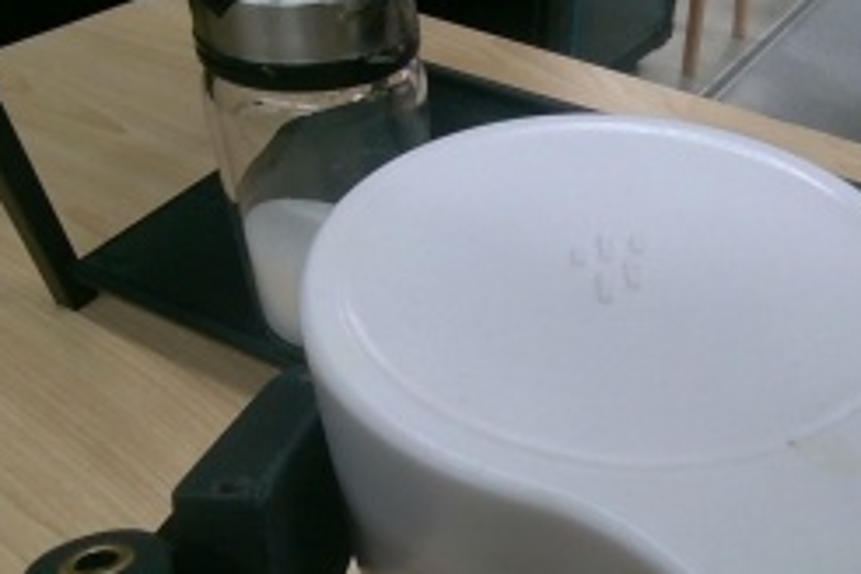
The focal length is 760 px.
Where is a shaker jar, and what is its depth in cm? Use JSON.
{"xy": [302, 1], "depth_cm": 16.6}
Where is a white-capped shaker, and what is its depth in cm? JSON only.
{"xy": [628, 320], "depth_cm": 5.7}
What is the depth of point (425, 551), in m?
0.057
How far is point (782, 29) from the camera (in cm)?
213.5
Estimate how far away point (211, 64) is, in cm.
18.1
